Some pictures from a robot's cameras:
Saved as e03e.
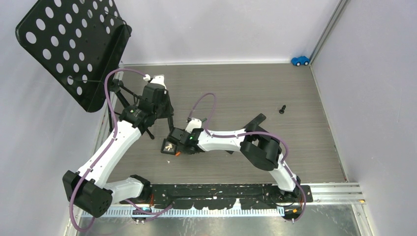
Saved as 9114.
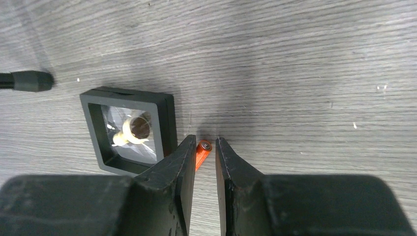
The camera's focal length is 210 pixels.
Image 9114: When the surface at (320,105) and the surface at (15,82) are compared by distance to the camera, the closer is the surface at (320,105).
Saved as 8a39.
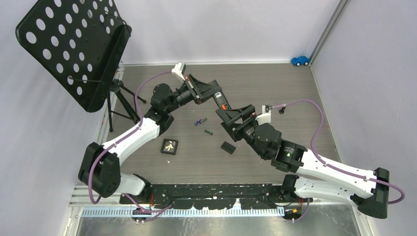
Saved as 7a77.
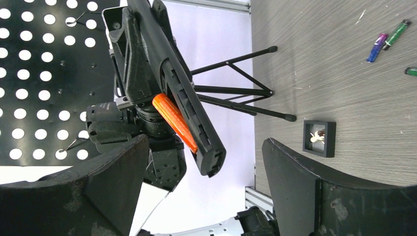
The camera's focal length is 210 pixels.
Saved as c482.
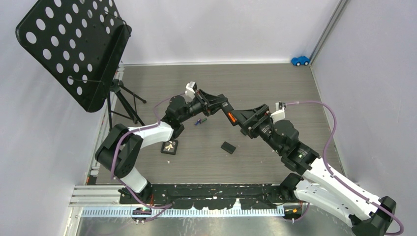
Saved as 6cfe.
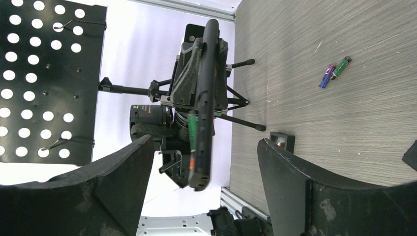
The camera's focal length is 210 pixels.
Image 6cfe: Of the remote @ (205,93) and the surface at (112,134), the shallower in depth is the remote @ (205,93).
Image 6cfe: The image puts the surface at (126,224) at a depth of 0.10 metres.
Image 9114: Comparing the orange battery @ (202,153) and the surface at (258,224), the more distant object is the orange battery @ (202,153).
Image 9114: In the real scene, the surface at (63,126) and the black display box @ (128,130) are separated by 0.11 metres, point to point.
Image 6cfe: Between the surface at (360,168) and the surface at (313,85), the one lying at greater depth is the surface at (313,85).
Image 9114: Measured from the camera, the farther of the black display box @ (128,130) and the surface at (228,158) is the black display box @ (128,130).
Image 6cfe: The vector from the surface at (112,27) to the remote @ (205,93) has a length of 0.80 metres.
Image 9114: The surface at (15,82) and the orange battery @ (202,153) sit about 0.16 metres from each other.
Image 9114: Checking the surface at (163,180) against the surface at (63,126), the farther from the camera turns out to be the surface at (63,126).
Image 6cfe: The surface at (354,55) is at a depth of 0.34 metres.
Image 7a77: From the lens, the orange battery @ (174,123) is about 0.12 metres away.
